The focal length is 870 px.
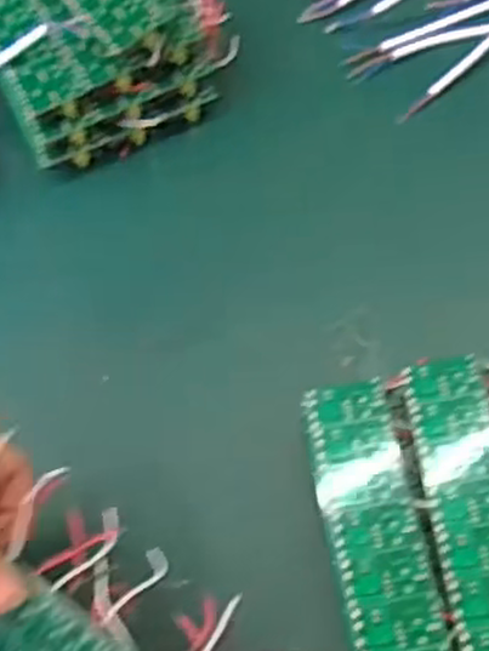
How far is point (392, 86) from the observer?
525 mm

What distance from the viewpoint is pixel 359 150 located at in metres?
0.51

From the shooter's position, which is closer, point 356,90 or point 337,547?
point 337,547

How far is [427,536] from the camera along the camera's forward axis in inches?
14.25

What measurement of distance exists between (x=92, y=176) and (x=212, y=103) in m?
0.09

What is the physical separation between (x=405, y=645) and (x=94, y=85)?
0.34 metres

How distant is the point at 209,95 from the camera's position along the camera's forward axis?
1.758 ft

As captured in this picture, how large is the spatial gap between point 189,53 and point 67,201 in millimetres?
114

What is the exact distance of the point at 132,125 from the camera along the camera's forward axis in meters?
0.53

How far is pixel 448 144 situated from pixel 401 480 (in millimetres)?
222

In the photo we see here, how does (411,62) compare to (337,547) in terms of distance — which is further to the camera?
(411,62)

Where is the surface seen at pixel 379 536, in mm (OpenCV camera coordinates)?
(57, 89, 364)

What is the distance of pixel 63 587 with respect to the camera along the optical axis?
1.112 ft

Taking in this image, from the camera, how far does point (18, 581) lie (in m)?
0.34

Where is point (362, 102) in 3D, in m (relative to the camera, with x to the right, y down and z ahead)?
(0.072, -0.136, 0.522)

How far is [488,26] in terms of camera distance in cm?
52.8

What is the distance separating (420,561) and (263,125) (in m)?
0.29

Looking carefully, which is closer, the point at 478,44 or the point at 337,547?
the point at 337,547

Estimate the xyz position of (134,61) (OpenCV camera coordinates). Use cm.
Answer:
(-6.2, -15.2, 50.9)

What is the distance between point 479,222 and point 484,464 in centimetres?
17.0

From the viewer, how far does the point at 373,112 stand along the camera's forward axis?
0.52 m
